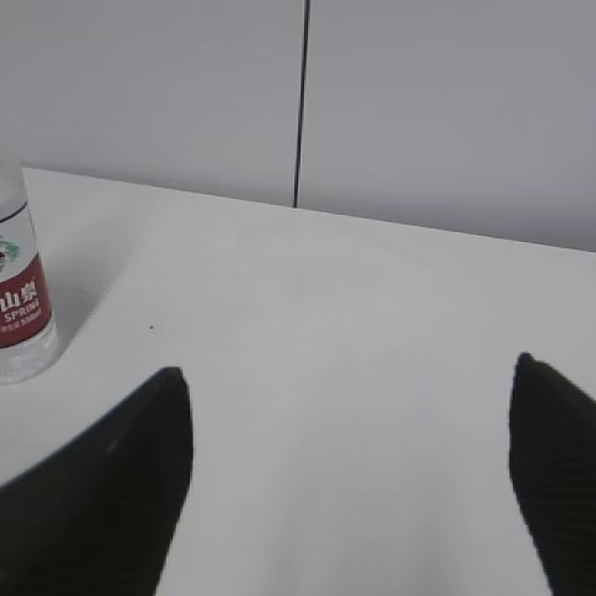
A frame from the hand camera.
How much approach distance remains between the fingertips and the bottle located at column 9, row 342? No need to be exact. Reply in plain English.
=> Along the gripper's pointing direction, the bottle located at column 9, row 342 lies ahead of the fingertips by 23cm.
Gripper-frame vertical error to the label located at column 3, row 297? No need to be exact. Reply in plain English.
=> The gripper's vertical error to the label located at column 3, row 297, expressed in its own frame, is 9cm down.
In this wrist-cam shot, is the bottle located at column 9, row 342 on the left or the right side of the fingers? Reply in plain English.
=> From the hand's current position, the bottle located at column 9, row 342 is to the left.
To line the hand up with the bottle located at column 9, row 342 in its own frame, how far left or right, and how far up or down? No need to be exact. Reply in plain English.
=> The alignment correction needed for the bottle located at column 9, row 342 in the gripper frame is 20cm to the left and 12cm down.
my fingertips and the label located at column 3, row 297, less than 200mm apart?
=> No
